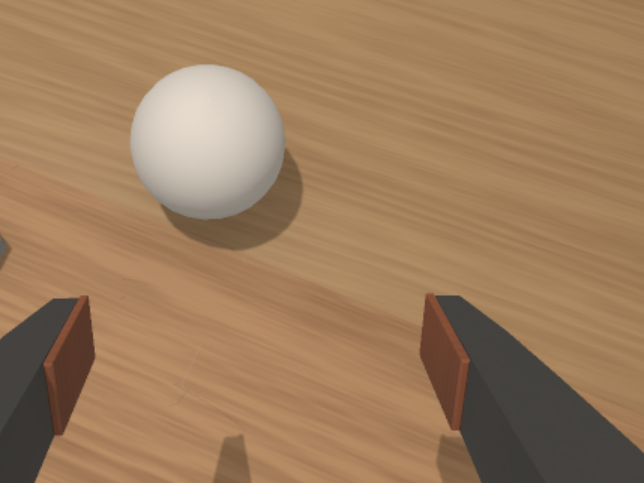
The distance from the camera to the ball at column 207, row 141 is 19.1 centimetres.
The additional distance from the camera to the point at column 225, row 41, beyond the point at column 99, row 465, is 7.0 centimetres.
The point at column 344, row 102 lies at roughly 27.0 centimetres from the camera.
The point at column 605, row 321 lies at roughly 25.2 centimetres from the camera.
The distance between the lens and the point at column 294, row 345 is 22.7 centimetres.
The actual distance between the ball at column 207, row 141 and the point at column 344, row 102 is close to 9.6 centimetres.
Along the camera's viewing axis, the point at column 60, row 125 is 24.4 centimetres out.
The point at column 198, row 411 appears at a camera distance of 21.3 centimetres.
